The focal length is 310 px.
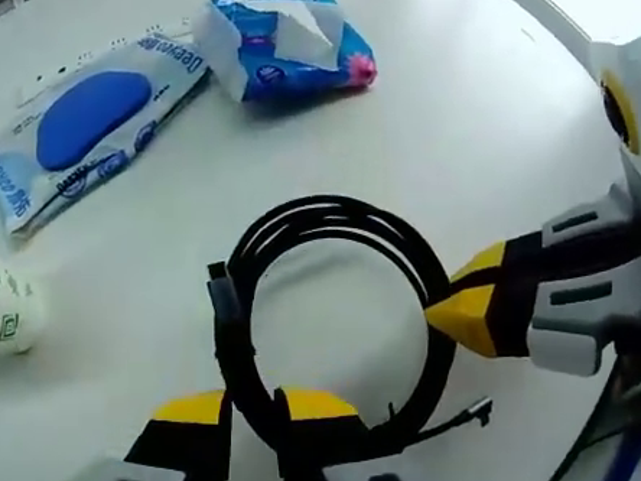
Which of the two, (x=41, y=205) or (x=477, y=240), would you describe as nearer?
(x=41, y=205)

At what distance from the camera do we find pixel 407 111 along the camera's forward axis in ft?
0.729

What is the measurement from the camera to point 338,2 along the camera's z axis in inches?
11.31

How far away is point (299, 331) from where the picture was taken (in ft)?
0.476

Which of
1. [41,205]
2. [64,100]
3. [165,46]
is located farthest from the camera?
[165,46]

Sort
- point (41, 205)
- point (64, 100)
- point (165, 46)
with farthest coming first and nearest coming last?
point (165, 46) > point (64, 100) > point (41, 205)

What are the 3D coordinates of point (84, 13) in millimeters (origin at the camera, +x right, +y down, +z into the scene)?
(-283, -305, 221)

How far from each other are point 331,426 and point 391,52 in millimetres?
306

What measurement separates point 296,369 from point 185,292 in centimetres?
6.7

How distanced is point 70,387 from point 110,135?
16.1 cm

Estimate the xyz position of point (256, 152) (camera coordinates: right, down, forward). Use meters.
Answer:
(-0.038, -0.054, 0.178)

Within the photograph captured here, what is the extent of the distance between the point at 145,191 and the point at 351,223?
11.7 centimetres

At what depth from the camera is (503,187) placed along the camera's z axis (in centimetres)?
22.0

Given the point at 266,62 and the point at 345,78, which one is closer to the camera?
the point at 266,62

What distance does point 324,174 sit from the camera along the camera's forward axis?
181 mm

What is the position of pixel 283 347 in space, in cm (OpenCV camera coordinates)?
(-1.7, 5.2, 14.1)

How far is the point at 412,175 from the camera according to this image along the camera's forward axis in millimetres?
196

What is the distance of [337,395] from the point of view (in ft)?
0.456

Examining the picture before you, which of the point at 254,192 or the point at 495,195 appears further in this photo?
the point at 495,195

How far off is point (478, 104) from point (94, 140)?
1.101ft

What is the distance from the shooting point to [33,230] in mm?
128

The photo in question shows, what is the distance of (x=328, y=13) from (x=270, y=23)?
4.6cm

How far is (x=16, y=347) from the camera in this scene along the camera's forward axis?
0.311 ft
